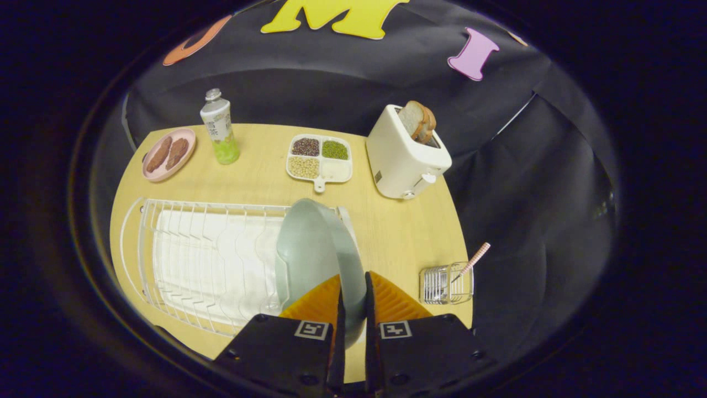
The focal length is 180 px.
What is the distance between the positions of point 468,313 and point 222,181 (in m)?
0.84

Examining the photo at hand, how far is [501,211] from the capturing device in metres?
0.62

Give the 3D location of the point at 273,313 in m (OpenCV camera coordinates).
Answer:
(-0.157, 0.232, 0.236)

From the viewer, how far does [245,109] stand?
432 millimetres

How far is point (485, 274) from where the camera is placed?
2.039ft

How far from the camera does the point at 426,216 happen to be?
0.51 m

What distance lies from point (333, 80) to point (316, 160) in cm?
30.4

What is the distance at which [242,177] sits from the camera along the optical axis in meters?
0.36

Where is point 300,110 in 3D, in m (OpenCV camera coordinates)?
(-0.195, -0.358, 0.498)

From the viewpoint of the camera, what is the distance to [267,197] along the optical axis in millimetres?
365

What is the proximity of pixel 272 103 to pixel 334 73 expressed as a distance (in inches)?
8.95

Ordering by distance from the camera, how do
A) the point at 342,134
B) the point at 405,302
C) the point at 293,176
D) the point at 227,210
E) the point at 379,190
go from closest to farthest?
the point at 405,302 < the point at 227,210 < the point at 293,176 < the point at 379,190 < the point at 342,134

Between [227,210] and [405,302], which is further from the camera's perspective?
[227,210]

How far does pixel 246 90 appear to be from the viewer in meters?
0.36

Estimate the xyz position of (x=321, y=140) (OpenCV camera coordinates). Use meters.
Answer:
(-0.113, -0.220, 0.503)

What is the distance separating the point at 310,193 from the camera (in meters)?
0.41

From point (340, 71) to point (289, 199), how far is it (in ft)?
1.48

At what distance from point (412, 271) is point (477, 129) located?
73.5 cm

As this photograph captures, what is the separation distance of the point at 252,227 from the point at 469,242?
3.040 feet

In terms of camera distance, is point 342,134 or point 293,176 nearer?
point 293,176

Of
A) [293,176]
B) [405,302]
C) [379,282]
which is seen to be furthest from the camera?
[293,176]

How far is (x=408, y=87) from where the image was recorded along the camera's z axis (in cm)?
45.1

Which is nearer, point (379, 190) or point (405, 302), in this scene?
point (405, 302)
